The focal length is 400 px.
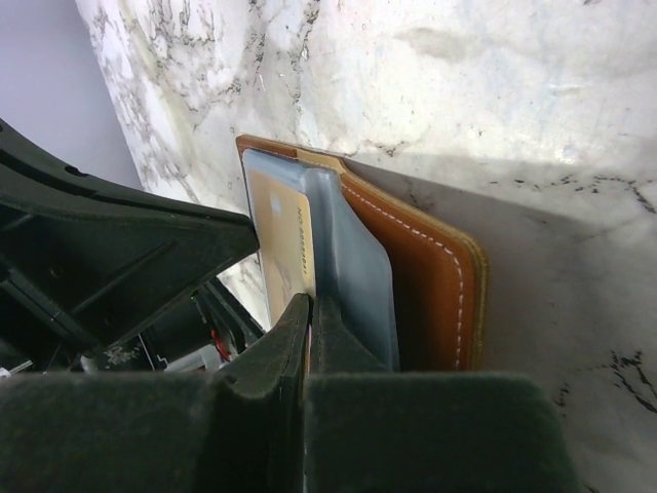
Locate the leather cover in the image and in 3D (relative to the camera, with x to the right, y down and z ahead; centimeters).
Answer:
(431,277), at (2.4, 0.7, 9.8)

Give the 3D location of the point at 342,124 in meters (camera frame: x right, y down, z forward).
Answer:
(0.003, -0.038, 0.123)

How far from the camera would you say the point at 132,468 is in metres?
0.029

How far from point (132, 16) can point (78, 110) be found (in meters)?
0.352

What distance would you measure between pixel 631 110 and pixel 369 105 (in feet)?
0.207

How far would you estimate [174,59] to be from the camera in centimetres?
23.9

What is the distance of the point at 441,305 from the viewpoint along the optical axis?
9.7cm

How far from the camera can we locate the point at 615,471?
0.086 meters

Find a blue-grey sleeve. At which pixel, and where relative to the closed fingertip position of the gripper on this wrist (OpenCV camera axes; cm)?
(354, 257), offset (1.3, -1.7, -2.9)

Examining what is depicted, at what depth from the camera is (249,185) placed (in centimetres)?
17.1

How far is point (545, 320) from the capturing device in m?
0.087

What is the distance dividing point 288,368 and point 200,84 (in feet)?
0.614

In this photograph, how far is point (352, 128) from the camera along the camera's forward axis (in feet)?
0.391

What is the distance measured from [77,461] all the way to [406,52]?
0.094m

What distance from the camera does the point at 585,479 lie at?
94 millimetres

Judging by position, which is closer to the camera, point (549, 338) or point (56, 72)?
point (549, 338)

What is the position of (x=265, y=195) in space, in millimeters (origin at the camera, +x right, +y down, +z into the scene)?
(-26, -21, 159)

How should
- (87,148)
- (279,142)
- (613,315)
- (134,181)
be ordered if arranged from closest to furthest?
(613,315) → (279,142) → (87,148) → (134,181)

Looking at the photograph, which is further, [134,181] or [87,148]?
[134,181]
